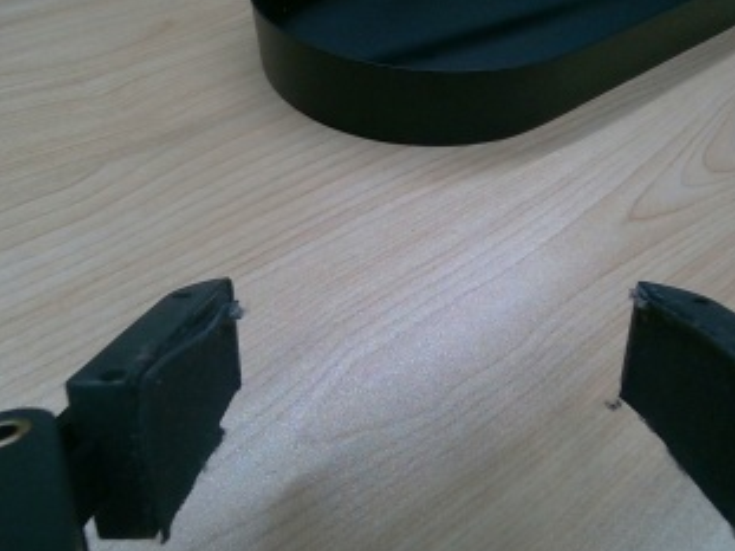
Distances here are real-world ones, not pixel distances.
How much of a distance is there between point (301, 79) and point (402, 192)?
0.062 meters

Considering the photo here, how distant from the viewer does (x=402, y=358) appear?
0.142 metres

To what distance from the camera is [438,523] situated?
4.56 inches

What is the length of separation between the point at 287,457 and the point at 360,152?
116 millimetres

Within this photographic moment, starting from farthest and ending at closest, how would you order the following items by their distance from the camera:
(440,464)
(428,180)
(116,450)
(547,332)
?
(428,180)
(547,332)
(440,464)
(116,450)

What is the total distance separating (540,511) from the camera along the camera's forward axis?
11.7 cm

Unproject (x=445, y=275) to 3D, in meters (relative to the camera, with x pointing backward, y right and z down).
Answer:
(-0.160, 0.024, 0.000)

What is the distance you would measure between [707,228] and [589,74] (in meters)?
0.077

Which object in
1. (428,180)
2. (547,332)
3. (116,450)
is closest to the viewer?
(116,450)

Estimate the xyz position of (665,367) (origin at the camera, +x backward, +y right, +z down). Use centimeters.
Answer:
(-8.1, 4.8, 1.5)

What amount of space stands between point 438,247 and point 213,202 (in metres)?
0.079

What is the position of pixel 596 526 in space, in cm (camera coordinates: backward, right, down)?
(-11.5, 5.3, 5.8)

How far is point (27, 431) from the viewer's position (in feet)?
0.202

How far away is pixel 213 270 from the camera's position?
0.161 meters

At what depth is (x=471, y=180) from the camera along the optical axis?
185mm

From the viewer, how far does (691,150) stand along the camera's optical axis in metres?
0.196

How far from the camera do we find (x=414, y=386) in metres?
0.137

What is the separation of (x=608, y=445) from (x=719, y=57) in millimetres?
213

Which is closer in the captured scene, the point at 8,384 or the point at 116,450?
the point at 116,450

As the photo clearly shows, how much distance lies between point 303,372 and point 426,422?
3.5cm

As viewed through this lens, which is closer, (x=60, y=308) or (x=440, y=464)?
(x=440, y=464)

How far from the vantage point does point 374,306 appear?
6.01 inches

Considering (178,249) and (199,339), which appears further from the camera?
(178,249)
